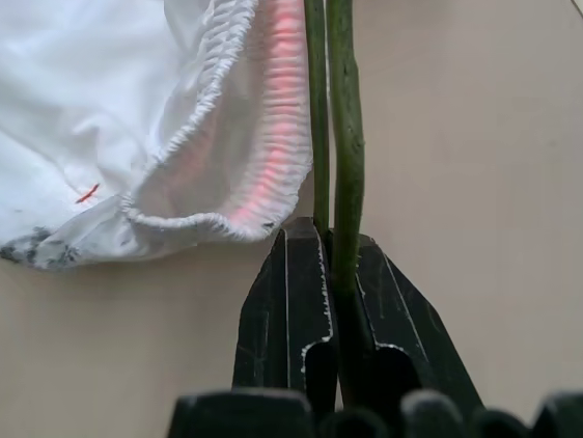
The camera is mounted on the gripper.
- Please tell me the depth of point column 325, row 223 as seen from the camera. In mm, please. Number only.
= 85
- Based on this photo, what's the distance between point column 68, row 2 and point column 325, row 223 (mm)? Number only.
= 161
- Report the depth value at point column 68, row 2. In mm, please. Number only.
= 170
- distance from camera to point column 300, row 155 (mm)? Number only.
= 103
